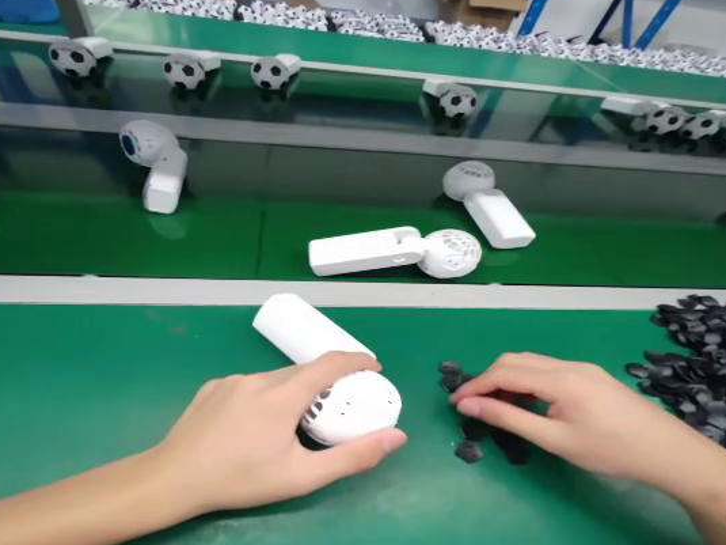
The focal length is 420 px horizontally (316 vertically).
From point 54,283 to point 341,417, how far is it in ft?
0.975

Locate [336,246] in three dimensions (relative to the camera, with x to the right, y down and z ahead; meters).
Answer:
(-0.026, -0.030, 0.418)

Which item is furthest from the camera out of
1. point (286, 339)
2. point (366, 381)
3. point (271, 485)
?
point (286, 339)

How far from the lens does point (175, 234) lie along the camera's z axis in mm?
504

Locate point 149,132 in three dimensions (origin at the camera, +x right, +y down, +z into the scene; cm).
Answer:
(-24.5, -20.7, 51.2)

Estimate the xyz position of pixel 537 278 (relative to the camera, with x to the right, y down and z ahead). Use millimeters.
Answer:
(194, 12, 485)

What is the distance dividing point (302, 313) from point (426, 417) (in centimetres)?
14.2

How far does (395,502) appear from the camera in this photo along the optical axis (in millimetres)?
250

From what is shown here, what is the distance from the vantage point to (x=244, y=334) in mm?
342

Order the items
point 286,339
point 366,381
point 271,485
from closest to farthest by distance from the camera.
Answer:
1. point 271,485
2. point 366,381
3. point 286,339

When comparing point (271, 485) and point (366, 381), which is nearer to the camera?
point (271, 485)

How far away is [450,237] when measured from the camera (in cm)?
41.9

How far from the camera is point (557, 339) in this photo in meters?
0.396

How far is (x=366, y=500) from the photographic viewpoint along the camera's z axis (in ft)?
0.815

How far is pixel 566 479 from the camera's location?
0.284m

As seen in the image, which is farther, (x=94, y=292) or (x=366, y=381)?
(x=94, y=292)

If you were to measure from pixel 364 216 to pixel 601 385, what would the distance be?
15.51 inches

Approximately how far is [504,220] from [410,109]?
21.19 inches

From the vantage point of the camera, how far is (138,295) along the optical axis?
34.8cm

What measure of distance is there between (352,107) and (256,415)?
2.784 ft

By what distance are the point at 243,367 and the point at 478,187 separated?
398mm

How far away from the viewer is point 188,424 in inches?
9.01
